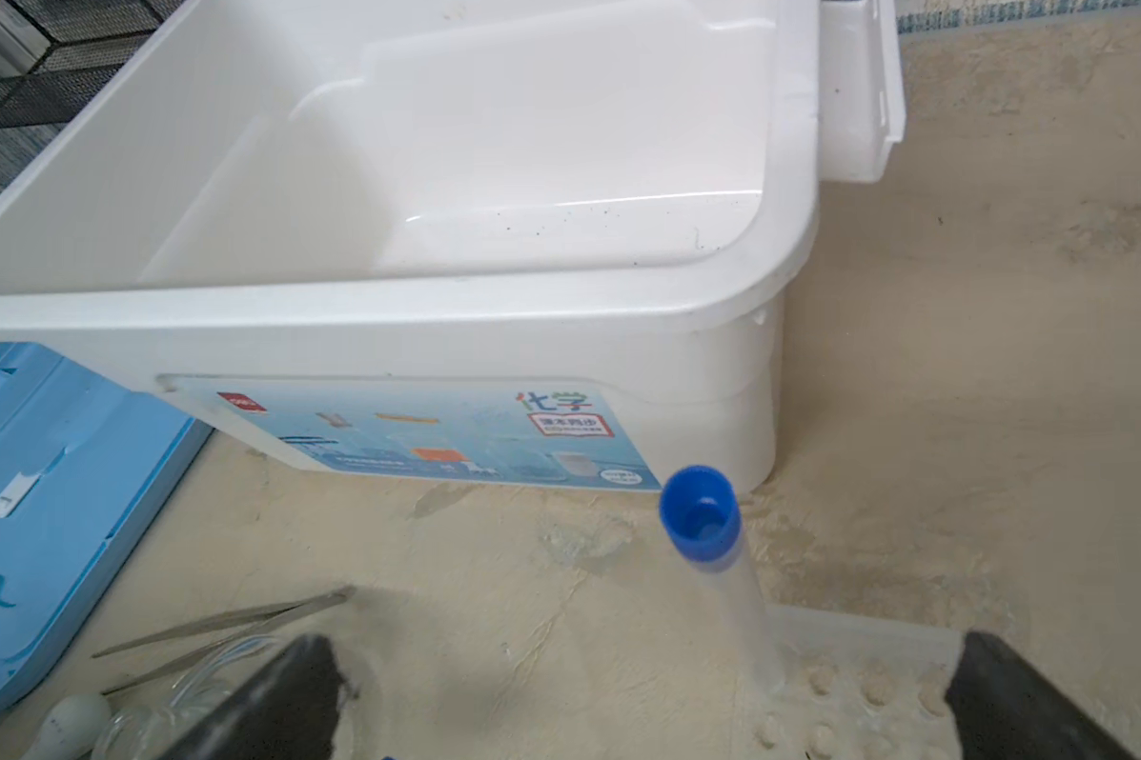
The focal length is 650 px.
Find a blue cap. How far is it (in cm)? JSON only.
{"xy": [698, 509], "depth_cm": 13.1}
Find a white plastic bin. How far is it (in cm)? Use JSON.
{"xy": [418, 215], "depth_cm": 45.5}
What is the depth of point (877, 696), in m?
0.241
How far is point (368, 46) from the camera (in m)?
0.371
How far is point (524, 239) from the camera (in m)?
0.424
